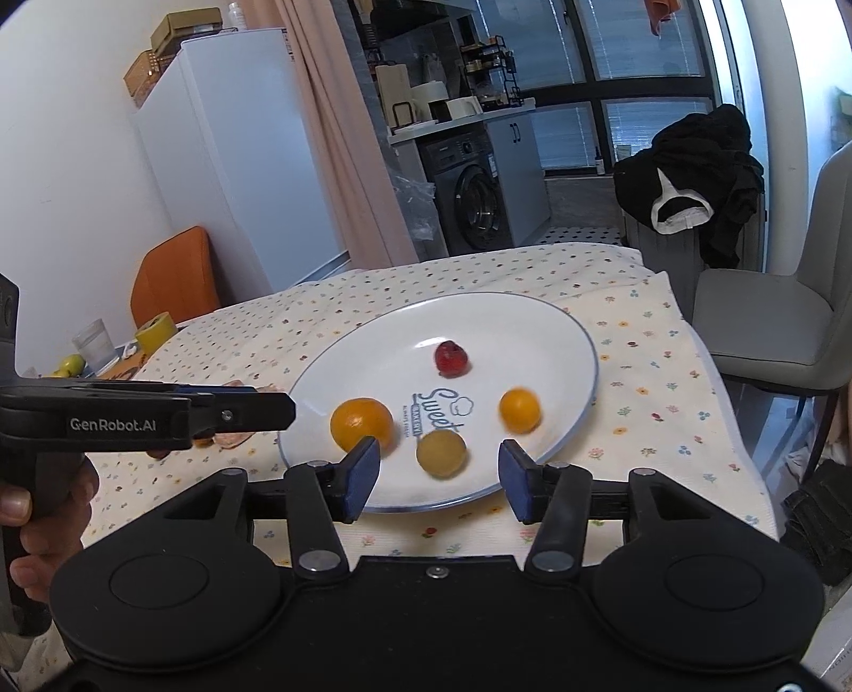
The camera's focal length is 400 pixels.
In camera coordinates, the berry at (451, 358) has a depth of 28.6 centimetres.
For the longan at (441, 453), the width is 2.8 centimetres.
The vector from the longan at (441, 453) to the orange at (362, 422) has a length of 5.5 centimetres.
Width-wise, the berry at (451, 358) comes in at 2.4 centimetres.
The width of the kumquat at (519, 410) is 2.5 centimetres.
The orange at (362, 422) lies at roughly 23.4 centimetres from the camera.
